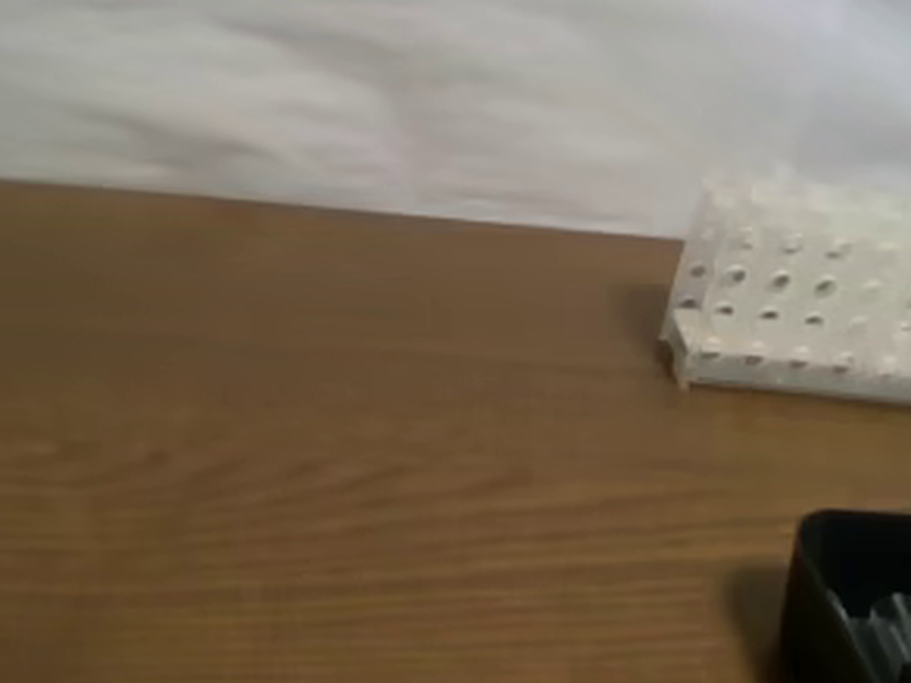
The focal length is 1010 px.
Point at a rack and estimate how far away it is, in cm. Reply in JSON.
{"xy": [872, 297], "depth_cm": 46.7}
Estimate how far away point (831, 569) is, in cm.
34.4
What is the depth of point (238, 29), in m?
0.577
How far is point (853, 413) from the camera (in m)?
0.488
